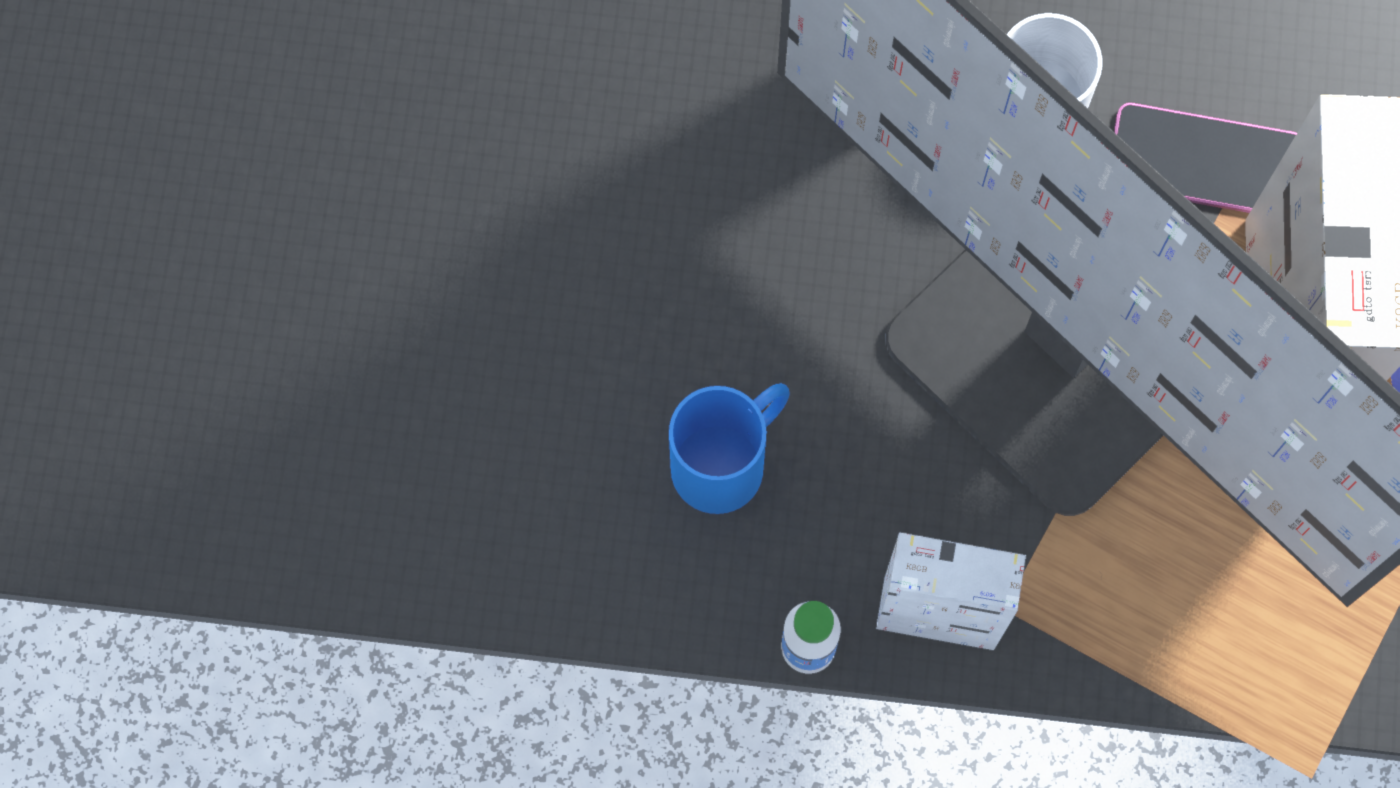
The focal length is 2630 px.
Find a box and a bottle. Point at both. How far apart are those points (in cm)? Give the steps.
Box: pixel (950, 591), depth ≈ 191.0 cm
Bottle: pixel (810, 637), depth ≈ 195.6 cm
Offset across the image ≈ 10.7 cm
Depth offset = 195.6 - 191.0 = 4.6 cm
Straight-line distance = √(offset across the image² + depth offset²) = √(10.7² + 4.6²) = 11.6 cm
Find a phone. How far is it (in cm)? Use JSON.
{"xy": [1205, 153], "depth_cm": 216.6}
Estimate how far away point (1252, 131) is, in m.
2.171
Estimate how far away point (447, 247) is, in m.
2.154
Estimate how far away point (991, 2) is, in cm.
221.2
